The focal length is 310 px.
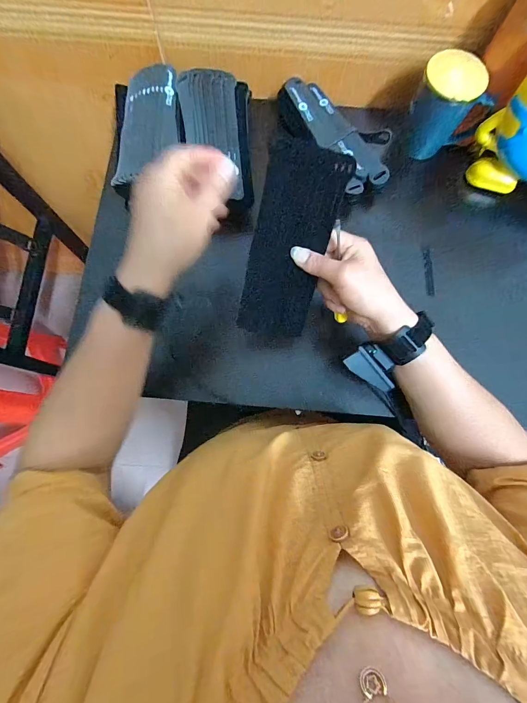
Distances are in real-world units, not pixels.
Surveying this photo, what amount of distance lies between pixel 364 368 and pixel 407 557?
20.8cm

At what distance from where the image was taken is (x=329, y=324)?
41.7 centimetres

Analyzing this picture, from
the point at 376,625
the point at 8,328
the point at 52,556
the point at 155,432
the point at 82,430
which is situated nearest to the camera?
the point at 376,625

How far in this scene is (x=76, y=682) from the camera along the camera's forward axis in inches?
5.85

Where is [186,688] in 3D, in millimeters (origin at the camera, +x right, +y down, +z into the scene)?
(-34, 150, 140)

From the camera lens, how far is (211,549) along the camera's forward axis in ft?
0.642

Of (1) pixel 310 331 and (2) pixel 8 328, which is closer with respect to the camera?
(1) pixel 310 331

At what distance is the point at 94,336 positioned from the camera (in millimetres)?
306

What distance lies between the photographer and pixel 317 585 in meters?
0.180

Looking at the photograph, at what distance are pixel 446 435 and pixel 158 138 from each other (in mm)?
535

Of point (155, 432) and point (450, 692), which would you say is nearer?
point (450, 692)

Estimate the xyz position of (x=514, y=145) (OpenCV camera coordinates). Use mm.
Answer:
(334, -274, 418)

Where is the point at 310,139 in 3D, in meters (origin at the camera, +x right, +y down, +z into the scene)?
(0.069, -0.311, 0.460)

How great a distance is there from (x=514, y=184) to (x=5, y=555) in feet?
2.345

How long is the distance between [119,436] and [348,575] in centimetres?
27.3

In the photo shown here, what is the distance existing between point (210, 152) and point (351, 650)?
0.364 meters

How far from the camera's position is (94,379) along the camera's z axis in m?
0.315

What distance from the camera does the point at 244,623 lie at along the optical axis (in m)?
0.152

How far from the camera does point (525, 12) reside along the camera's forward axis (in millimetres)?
352

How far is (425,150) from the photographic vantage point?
485 millimetres

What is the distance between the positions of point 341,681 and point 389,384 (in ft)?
0.900

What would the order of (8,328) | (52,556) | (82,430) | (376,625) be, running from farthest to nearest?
(8,328), (82,430), (52,556), (376,625)

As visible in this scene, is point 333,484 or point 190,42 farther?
point 190,42
